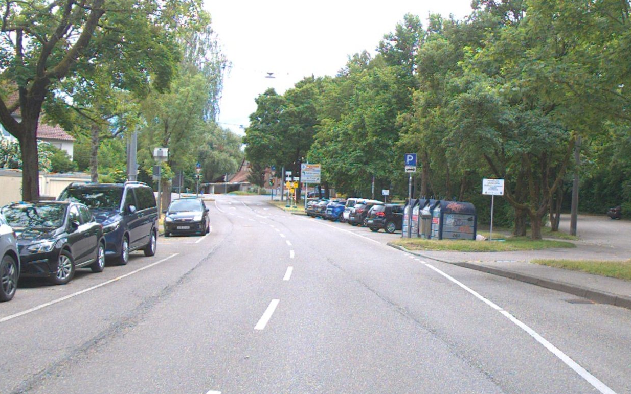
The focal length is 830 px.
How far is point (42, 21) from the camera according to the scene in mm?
23070

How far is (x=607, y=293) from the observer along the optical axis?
507 inches

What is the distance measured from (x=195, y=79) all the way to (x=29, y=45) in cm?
3762

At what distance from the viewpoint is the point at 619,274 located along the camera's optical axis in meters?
15.9

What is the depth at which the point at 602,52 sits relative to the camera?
18202 millimetres

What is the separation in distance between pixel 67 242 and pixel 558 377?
10.4 m

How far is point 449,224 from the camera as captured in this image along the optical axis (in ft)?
101

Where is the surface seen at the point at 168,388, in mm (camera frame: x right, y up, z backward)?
(-1208, -1515, -6988)

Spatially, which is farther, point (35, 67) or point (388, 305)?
point (35, 67)

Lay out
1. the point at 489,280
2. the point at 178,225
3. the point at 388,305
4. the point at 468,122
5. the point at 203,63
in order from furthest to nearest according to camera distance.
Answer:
the point at 203,63 → the point at 178,225 → the point at 468,122 → the point at 489,280 → the point at 388,305

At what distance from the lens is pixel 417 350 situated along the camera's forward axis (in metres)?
8.71

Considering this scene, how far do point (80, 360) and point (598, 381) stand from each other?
4928mm

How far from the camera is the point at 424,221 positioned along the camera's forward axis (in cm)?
2973

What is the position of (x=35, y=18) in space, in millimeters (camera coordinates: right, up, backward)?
(-7501, 4591, -23076)

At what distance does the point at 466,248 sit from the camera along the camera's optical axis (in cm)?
2591

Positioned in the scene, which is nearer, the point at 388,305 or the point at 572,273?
the point at 388,305

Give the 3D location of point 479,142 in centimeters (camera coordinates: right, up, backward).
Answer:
(551, 174, -2743)

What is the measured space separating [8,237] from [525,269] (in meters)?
10.0

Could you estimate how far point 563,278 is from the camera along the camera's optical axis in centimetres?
1526

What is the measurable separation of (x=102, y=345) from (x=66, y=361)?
0.81m

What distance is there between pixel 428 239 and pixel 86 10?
12814 mm

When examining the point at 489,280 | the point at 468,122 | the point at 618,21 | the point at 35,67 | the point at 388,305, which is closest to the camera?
the point at 388,305

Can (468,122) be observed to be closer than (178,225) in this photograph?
Yes
